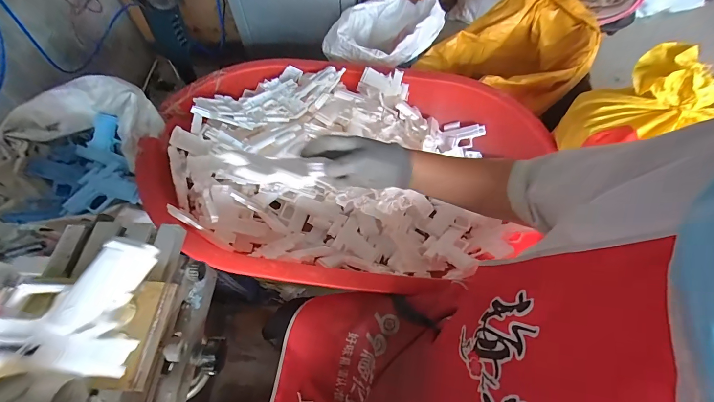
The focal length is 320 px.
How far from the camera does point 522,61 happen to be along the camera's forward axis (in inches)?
41.70

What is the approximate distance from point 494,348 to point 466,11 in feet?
6.575

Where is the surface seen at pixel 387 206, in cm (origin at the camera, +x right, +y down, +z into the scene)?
(7.2, 1.2, 76.9)

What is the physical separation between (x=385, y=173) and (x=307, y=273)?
25.6cm

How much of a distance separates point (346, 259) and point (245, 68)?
56.3cm

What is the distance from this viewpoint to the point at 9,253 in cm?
39.3

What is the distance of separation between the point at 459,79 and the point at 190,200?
72.6 cm

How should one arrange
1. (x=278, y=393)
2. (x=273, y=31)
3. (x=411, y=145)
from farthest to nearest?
(x=273, y=31) > (x=411, y=145) > (x=278, y=393)

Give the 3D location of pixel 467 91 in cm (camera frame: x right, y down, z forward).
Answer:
(29.2, -28.8, 85.0)

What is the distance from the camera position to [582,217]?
0.293m

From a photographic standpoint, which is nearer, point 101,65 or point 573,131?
point 573,131

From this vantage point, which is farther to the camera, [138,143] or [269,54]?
[269,54]

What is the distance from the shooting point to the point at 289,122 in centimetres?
78.7

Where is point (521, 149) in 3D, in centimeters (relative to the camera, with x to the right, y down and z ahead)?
(44.0, -13.8, 86.3)

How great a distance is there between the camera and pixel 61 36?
114.9 centimetres

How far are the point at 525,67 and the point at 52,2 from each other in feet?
5.274

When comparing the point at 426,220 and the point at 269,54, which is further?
the point at 269,54

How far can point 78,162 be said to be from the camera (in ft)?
2.296

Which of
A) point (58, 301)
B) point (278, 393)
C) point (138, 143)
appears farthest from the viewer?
point (138, 143)

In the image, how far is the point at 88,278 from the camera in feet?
0.871

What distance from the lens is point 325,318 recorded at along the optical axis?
571 mm

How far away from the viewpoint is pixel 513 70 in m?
1.105

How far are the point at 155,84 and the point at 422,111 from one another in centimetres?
136.7
